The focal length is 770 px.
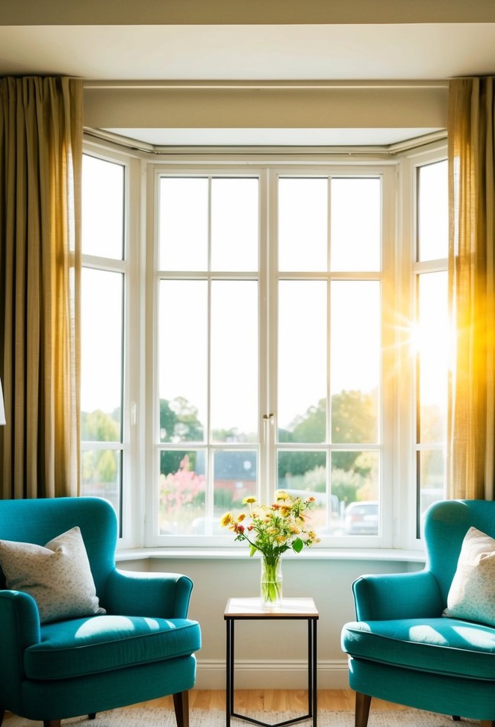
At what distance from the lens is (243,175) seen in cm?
439

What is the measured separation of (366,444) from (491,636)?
58.0 inches

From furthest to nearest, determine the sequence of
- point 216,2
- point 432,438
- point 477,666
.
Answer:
point 432,438, point 216,2, point 477,666

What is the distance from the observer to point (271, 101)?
13.4 feet

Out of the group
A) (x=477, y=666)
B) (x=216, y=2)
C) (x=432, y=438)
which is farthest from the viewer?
(x=432, y=438)

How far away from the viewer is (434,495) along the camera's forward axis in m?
4.09

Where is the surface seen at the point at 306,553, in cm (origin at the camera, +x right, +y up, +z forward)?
(31, -100, 402)

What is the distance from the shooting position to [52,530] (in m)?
3.52

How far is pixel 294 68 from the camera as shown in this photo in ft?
12.6

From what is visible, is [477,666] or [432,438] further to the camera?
[432,438]

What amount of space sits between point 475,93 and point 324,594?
2647 millimetres

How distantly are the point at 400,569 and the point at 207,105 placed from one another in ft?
8.56

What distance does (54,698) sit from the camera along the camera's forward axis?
2.82m

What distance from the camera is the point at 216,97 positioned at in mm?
4083

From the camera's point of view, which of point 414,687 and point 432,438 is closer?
point 414,687

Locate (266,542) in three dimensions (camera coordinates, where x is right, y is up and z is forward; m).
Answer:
(0.09, -0.80, 3.41)

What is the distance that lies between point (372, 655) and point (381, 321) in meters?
1.88

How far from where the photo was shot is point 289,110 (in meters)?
4.06

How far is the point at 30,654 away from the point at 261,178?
276cm

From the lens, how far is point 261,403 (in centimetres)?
426

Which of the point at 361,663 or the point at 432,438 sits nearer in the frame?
the point at 361,663

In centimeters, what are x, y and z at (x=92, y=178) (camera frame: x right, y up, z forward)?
(-83, 99, 426)

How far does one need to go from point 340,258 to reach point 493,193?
2.94ft
